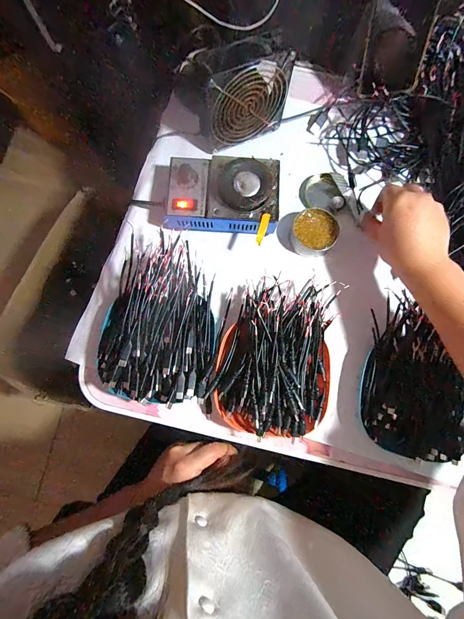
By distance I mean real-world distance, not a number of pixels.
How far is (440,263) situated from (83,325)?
0.437m

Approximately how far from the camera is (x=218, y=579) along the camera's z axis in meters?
0.225

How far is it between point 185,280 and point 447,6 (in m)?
0.480

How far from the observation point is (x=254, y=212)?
376 millimetres

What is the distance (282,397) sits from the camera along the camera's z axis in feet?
1.064

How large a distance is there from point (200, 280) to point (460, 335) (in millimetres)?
280

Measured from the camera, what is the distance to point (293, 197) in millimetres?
432

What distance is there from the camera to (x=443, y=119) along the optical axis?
0.412 meters

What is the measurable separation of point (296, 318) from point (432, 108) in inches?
14.62

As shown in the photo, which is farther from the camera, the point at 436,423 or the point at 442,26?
the point at 442,26

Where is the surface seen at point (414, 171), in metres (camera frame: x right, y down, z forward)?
(0.275, -0.208, 0.431)

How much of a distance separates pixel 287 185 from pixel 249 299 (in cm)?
20.3

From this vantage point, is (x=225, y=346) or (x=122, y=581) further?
(x=225, y=346)

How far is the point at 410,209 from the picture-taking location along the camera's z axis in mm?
316

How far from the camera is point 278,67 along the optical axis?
1.172 feet

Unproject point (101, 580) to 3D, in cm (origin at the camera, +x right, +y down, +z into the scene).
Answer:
(-9.1, 19.0, 20.1)

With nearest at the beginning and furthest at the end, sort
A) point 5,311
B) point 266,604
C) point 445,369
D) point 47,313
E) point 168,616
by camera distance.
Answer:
1. point 168,616
2. point 266,604
3. point 445,369
4. point 5,311
5. point 47,313

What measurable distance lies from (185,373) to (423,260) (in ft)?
0.946

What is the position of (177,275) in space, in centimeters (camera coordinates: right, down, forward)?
(-6.6, -4.1, 34.8)

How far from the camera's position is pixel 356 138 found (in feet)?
1.385

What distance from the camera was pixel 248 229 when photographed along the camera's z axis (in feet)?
1.279

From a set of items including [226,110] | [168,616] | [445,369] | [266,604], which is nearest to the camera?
[168,616]

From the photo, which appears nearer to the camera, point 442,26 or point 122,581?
point 122,581
